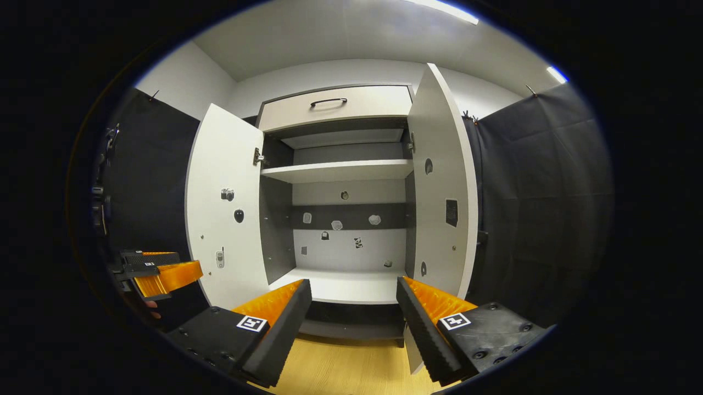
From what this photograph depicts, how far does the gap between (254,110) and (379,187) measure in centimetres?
116.4

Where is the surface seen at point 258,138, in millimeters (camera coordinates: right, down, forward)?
(-252, -193, 396)

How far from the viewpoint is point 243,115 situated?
1.008m

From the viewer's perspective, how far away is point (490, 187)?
2.263ft

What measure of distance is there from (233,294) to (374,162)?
1.582ft

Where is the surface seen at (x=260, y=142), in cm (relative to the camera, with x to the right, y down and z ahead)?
(-25.1, -18.4, 40.8)

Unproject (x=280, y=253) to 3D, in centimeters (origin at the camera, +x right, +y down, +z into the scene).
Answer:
(-24.4, 19.8, 53.9)

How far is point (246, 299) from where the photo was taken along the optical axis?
30.2cm

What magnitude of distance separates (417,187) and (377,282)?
0.372 meters

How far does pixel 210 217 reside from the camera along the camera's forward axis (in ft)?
0.808

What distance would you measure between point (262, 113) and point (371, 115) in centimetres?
32.0

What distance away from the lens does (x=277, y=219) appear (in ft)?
1.754

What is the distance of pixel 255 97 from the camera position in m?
1.009

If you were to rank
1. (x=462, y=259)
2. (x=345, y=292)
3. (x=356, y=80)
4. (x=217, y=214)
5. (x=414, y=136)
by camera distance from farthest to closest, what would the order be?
(x=356, y=80) > (x=345, y=292) > (x=414, y=136) > (x=217, y=214) > (x=462, y=259)

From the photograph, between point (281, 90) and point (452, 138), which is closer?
point (452, 138)

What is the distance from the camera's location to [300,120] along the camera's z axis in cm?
40.2

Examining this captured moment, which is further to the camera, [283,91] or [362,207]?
[283,91]

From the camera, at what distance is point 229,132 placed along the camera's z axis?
0.279 m

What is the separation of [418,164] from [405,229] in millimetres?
350

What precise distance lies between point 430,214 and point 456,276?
5.82 inches

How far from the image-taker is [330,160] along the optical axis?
2.120 feet

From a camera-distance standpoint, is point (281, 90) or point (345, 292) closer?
point (345, 292)

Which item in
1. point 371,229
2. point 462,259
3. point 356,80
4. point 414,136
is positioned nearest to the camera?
point 462,259
